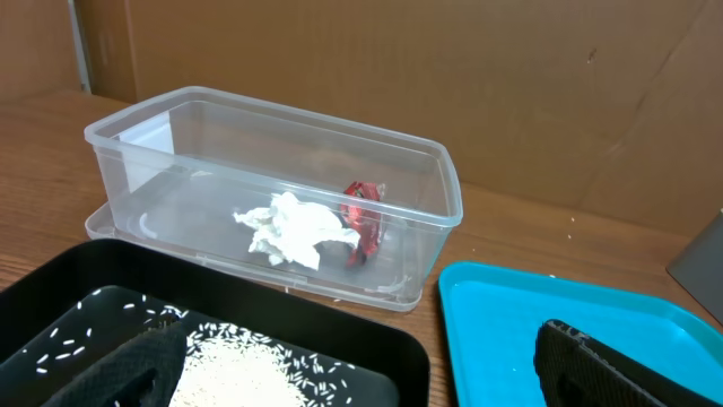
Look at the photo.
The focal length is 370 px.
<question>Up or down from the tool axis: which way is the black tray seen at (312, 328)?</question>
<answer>down</answer>
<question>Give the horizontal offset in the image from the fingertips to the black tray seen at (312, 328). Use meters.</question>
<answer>0.037 metres to the left</answer>
